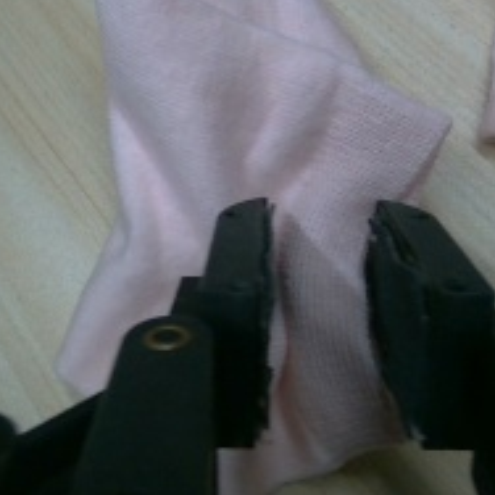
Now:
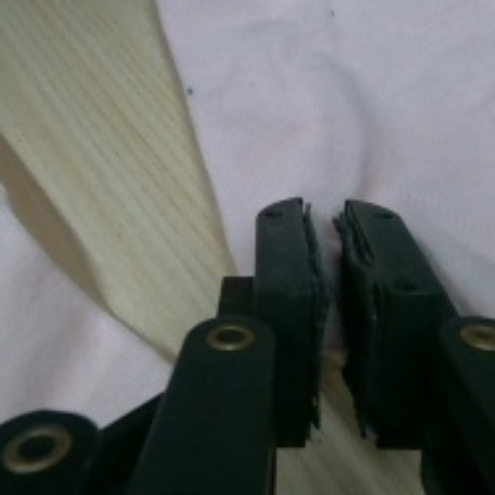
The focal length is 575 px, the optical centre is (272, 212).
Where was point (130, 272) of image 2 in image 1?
hidden
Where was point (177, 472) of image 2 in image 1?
on the gripper
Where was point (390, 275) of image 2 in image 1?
on the gripper
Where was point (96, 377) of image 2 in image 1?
hidden
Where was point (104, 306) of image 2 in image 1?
hidden
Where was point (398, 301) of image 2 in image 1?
on the gripper
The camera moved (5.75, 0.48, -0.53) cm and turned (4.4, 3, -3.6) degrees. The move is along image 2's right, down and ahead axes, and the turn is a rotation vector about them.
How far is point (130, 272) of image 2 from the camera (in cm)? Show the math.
Match in image 1: hidden, so can't triangulate
Estimated depth ≈ 12.2 cm
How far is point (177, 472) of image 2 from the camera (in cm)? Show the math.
Match in image 1: it moves with the camera, so can't triangulate
Estimated depth ≈ 5.0 cm
